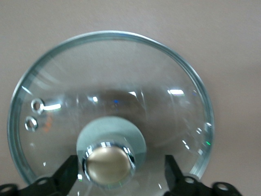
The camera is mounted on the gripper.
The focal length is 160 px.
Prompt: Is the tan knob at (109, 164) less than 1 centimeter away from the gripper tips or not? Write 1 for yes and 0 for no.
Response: 0

